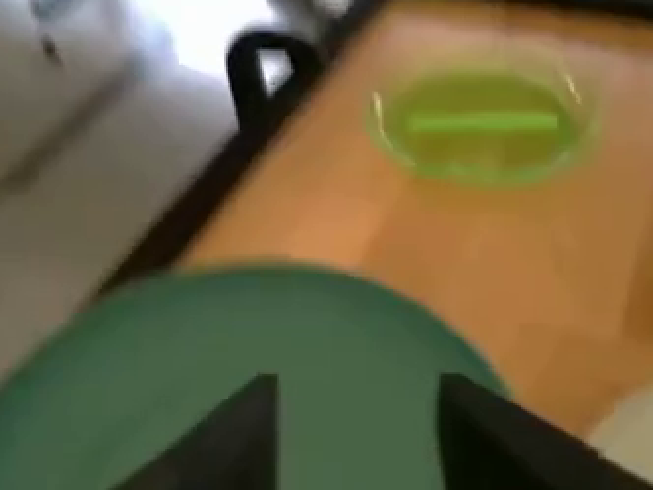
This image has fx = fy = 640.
Relative to the camera, is pixel (412, 85) farther off than pixel (376, 195)?
a: No
b: Yes
b
Relative to the camera, is pixel (91, 69) farther off than pixel (402, 424)?
a: No
b: Yes
b
Relative to the camera, is pixel (408, 138) farther off than pixel (168, 22)?
a: Yes
b: No
b
Straight-line distance, pixel (168, 22) to pixel (408, 138)?
a: 14521 millimeters
b: 7504 millimeters
c: 3878 millimeters
d: 2004 millimeters
d
